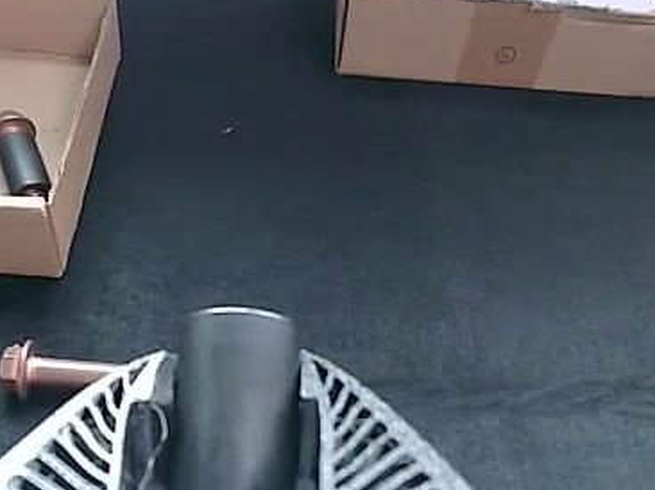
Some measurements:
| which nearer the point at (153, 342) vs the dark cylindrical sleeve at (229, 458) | the dark cylindrical sleeve at (229, 458) |
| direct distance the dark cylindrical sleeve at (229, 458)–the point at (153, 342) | 194 mm |
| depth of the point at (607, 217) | 377 mm |
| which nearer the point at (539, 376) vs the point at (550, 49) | the point at (539, 376) |
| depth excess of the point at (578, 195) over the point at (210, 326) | 261 mm |
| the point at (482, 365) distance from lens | 313 mm |
